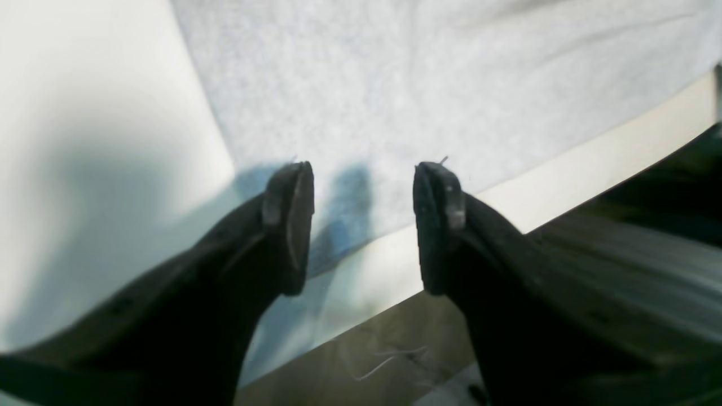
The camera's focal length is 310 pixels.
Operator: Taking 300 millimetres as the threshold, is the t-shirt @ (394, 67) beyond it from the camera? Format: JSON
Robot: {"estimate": false}
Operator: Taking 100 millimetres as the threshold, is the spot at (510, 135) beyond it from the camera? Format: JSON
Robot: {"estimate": true}
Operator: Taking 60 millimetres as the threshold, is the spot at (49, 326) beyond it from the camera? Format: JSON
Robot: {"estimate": true}
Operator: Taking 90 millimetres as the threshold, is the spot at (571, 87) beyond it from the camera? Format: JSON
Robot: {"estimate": true}
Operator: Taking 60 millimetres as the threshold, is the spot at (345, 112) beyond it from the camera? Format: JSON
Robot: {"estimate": true}
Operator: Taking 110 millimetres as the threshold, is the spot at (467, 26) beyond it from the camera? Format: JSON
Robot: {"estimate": true}
